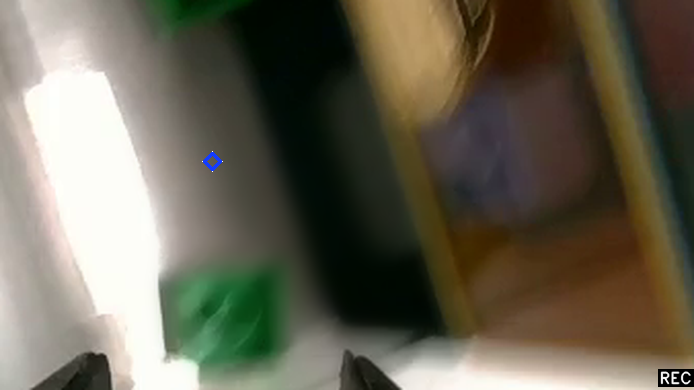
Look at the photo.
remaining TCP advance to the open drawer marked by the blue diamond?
~12.4 cm
